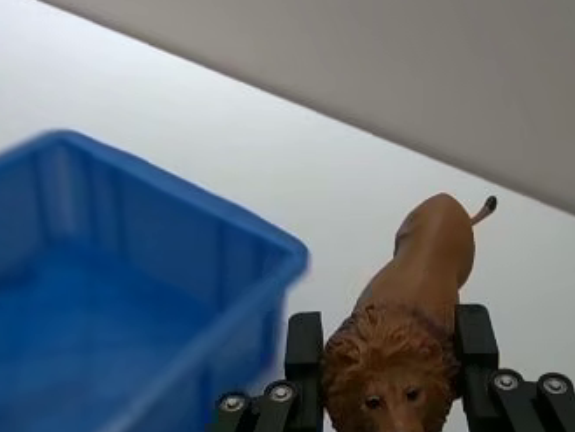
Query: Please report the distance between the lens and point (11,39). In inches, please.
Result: 25.6 in
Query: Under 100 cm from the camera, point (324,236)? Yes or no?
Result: yes
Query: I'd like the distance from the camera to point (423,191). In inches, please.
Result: 20.2 in
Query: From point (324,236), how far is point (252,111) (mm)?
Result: 171 mm
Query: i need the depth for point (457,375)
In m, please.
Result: 0.153 m
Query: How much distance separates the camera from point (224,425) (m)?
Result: 0.140 m
